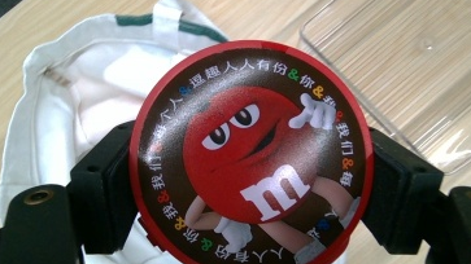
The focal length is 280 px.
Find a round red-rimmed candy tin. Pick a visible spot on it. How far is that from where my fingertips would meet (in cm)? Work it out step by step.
Where the fingertips would meet: pixel (249, 143), depth ≈ 11.2 cm
Round red-rimmed candy tin: pixel (252, 161), depth ≈ 7.5 cm
Ahead = object depth − fingertip depth = 7.5 − 11.2 = -3.7 cm
Right of the fingertips ≈ -0.2 cm
Down from the fingertips ≈ 0.4 cm
Total distance = √(ahead² + right² + down²) = √((-3.7)² + (-0.2)² + 0.4²) = 3.7 cm
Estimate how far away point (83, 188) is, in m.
0.069
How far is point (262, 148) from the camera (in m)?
0.075
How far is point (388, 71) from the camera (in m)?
0.293
